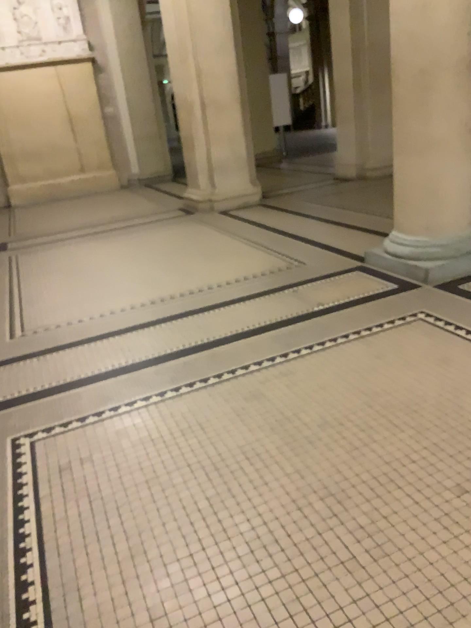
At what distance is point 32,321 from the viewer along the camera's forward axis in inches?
158

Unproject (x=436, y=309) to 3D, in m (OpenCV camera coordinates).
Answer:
(1.24, 0.01, 3.23)

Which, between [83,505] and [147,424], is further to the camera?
[147,424]

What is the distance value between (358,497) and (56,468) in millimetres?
1236

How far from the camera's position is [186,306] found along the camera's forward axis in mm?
3902

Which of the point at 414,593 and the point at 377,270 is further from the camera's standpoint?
the point at 377,270

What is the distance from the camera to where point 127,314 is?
12.8 feet

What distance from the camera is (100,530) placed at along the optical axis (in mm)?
1843

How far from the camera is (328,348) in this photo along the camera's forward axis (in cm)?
294

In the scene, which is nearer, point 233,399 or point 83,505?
point 83,505

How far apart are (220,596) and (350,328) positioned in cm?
190

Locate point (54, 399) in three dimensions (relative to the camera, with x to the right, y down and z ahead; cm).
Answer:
(-96, 49, 279)

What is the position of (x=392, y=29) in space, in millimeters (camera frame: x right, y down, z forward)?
(1022, -1795, 3408)

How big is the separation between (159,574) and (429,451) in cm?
107

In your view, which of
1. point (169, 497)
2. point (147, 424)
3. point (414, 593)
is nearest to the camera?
point (414, 593)

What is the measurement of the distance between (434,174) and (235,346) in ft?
5.98

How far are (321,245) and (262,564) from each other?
11.9 feet

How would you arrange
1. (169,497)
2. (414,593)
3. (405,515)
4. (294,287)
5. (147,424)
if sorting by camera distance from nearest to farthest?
1. (414,593)
2. (405,515)
3. (169,497)
4. (147,424)
5. (294,287)

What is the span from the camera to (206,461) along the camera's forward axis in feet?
6.99

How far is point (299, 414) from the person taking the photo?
7.75 ft

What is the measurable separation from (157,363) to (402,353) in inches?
53.9

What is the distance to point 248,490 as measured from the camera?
1931 mm

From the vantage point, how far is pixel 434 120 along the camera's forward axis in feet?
11.4
